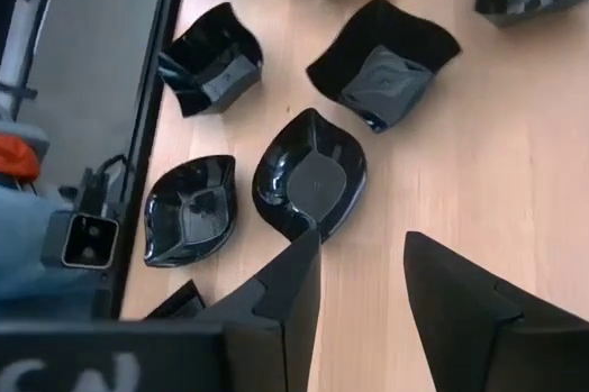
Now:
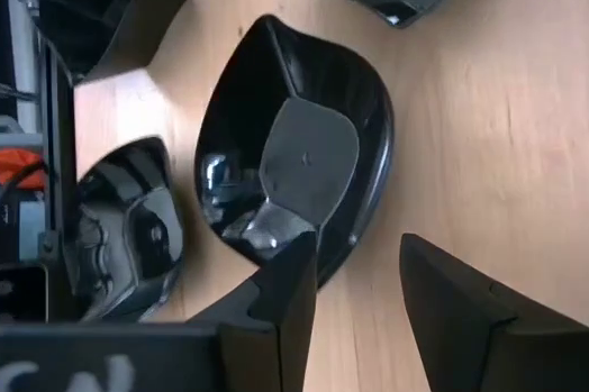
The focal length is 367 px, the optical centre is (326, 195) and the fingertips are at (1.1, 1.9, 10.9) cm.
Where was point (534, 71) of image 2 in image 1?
[433, 164]
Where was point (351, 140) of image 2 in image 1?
[342, 179]
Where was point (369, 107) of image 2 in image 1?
[355, 164]
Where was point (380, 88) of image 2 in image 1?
[363, 157]
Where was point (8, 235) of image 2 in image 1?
[100, 196]
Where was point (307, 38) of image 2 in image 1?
[330, 125]
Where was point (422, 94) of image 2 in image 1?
[381, 166]
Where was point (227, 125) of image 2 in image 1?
[275, 158]
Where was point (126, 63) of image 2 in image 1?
[213, 110]
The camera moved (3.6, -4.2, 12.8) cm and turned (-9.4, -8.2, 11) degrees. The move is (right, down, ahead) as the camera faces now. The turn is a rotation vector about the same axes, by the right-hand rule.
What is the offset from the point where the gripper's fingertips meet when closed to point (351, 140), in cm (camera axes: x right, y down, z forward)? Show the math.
Same point in image 1: (342, 179)
Lens distortion: small
Without the rotation = (342, 179) rotated by (9.4, 8.2, -11) degrees = (387, 109)
Disparity in x = 387 - 351 = 36 px
Pixels from centre = 387 - 326 = 61 px
Depth = (focal length × move right - pixels from centre × move ahead) / disparity = (367 × 3.6 - 61 × 12.8) / 36 = (1321.2 - 780.8) / 36 = 540.4 / 36 = 15.0 cm
Right of the camera = (x - centre x) × depth / focal length = (351 - 326) × 15.0 / 367 = 1.0 cm
Down from the camera = (y - centre y) × depth / focal length = (140 - 195) × 15.0 / 367 = -2.2 cm
Offset = (right, down, depth) - fingertips = (1.0, -2.2, 15.0) - (1.1, 1.9, 10.9) = (-0.1, -4.1, 4.1) cm
Is that point where the fingertips would close? no
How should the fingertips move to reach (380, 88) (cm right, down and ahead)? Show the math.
Same point in image 1: (363, 157)
Lens distortion: small
Without the rotation = (363, 157) rotated by (9.4, 8.2, -11) degrees = (405, 81)
Disparity in x = 405 - 380 = 25 px
Pixels from centre = 405 - 326 = 79 px
Depth = (focal length × move right - pixels from centre × move ahead) / disparity = (367 × 3.6 - 79 × 12.8) / 25 = (1321.2 - 1011.2) / 25 = 310 / 25 = 12.4 cm
Right of the camera = (x - centre x) × depth / focal length = (380 - 326) × 12.4 / 367 = 1.8 cm
Down from the camera = (y - centre y) × depth / focal length = (88 - 195) × 12.4 / 367 = -3.6 cm
Offset = (right, down, depth) - fingertips = (1.8, -3.6, 12.4) - (1.1, 1.9, 10.9) = (0.7, -5.5, 1.5) cm
Is that point where the fingertips would close? no
